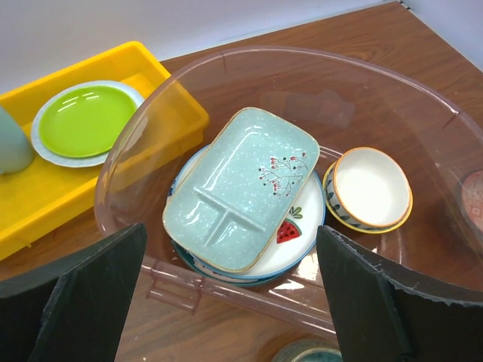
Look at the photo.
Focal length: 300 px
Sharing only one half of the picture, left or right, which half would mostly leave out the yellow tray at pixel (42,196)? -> right
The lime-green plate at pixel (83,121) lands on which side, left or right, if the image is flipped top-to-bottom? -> left
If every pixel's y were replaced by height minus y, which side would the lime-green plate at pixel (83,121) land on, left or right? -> left
